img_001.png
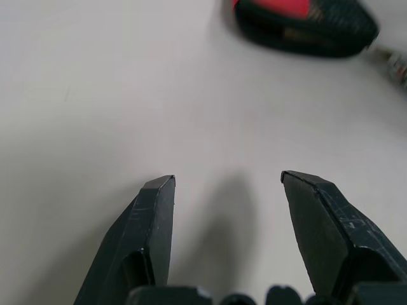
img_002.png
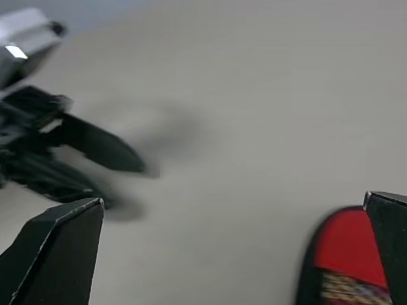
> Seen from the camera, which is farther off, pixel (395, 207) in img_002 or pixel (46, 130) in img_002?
Pixel (46, 130) in img_002.
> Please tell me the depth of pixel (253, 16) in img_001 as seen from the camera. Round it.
Approximately 19 centimeters.
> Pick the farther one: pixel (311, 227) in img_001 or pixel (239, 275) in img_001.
Pixel (239, 275) in img_001.
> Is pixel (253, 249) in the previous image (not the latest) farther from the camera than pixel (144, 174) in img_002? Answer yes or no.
No.
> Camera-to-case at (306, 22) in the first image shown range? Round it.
Approximately 18 centimeters.
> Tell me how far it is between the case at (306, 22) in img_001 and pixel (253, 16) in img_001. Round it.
Approximately 4 centimeters.
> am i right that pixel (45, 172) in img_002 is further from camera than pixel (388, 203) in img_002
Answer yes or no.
Yes.
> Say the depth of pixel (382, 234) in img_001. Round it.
Approximately 6 centimeters.
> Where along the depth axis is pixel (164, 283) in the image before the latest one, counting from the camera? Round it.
Approximately 7 centimeters.
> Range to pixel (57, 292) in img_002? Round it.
Approximately 7 centimeters.
